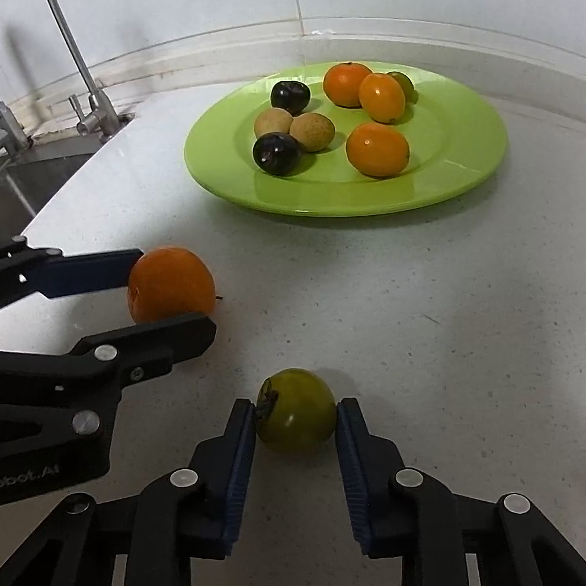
Q: Which would a tape measure from the camera show a bigger reading for, the faucet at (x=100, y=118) or the yellow-green tomato at (x=294, y=402)?
A: the faucet
Q: If the photo is rotated 90 degrees clockwise, which ends up farther right: the faucet or the yellow-green tomato at (x=294, y=402)?
A: the faucet
Q: Would pushing the faucet away from the yellow-green tomato at (x=294, y=402) send it rightward in this image?
A: no
Q: Pulling the faucet toward the side edge of the photo it's closest to: right or left?
A: left
Q: If the faucet is ranked as less distant from the camera than the yellow-green tomato at (x=294, y=402), is that ranking wrong or correct?
A: wrong
